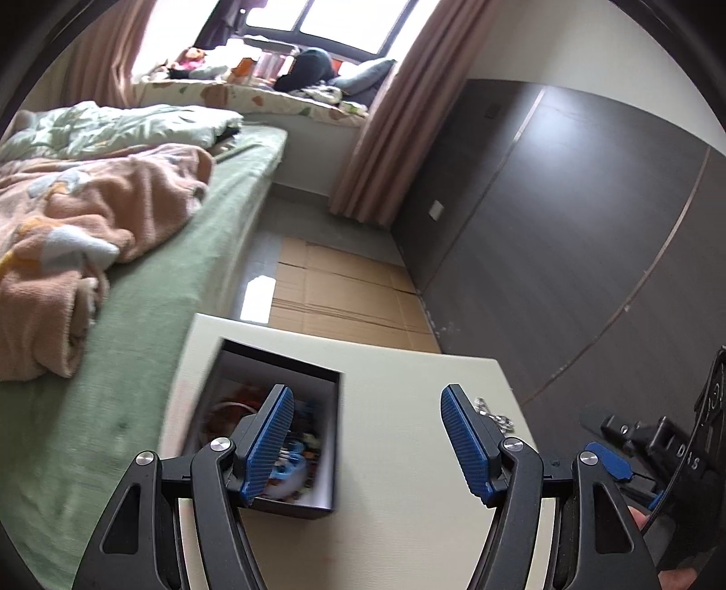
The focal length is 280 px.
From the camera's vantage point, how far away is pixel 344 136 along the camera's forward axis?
1.356 metres

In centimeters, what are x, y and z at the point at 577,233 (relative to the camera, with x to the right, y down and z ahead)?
(59.4, -23.0, 59.1)

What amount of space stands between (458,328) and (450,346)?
0.263ft

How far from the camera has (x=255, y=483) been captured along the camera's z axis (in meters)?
0.069

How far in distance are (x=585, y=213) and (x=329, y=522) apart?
0.878 meters

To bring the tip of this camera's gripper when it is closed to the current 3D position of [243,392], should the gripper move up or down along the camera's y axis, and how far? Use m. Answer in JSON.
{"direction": "down", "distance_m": 0.029}

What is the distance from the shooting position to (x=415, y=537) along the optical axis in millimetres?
187

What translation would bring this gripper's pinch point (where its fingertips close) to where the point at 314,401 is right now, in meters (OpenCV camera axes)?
(-0.044, 0.040, 0.103)

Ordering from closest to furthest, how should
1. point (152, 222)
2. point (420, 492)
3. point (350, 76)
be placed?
point (420, 492)
point (152, 222)
point (350, 76)

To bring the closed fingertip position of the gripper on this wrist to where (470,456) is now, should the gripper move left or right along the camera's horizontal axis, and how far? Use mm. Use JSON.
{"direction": "right", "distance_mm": 35}

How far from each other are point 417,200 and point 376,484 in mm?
1560

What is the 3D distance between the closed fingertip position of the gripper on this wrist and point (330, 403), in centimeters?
9.9

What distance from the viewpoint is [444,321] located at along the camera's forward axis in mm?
1122

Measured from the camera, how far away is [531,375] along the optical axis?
2.256 ft

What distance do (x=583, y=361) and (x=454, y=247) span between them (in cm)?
74.3

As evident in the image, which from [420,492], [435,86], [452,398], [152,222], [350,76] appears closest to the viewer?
[452,398]

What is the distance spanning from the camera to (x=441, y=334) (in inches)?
44.33

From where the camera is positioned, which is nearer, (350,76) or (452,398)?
(452,398)

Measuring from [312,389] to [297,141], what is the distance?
155.8 centimetres

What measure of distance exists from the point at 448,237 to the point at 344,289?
521mm

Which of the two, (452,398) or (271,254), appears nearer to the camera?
(452,398)

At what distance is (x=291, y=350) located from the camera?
0.957 feet

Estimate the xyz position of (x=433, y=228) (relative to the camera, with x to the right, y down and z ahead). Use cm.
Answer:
(33.6, -43.0, 131.6)

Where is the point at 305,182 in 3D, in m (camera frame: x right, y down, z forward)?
(-0.362, -0.808, 1.532)

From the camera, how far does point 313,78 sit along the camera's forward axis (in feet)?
4.297

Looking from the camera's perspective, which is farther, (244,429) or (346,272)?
(346,272)

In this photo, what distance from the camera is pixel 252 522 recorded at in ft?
0.505
